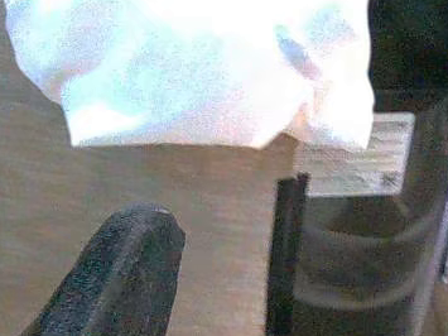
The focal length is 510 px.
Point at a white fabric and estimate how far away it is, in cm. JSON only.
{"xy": [207, 24], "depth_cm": 19.0}
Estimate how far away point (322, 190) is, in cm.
29.6
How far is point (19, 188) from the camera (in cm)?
29.2
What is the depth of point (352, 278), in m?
0.343
